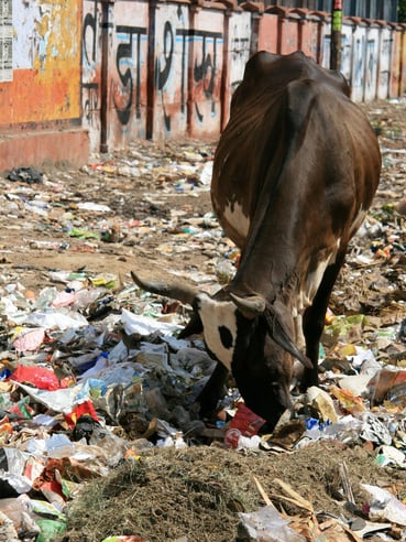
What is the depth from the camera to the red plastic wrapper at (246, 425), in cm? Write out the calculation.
Opposite edges: (247, 407), (229, 447)
Actual span across the view ≈ 22.5 cm
Span in the image = √((247 − 229)² + (447 − 407)²) = 44 px
Focal length ≈ 1040 px
Distance = focal length × actual span / span in the image = 1040 × 22.5 / 44 = 531.8 cm
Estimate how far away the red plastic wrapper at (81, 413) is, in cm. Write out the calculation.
Opposite edges: (66, 423), (95, 410)
Actual span across the view ≈ 16.6 cm
Span in the image = √((95 − 66)² + (423 − 410)²) = 32 px
Distance = focal length × actual span / span in the image = 1040 × 16.6 / 32 = 539.5 cm
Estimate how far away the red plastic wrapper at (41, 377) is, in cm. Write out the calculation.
Opposite edges: (14, 368), (71, 384)
Actual span across the view ≈ 33.4 cm
Span in the image = √((71 − 14)² + (384 − 368)²) = 59 px
Distance = focal length × actual span / span in the image = 1040 × 33.4 / 59 = 588.7 cm
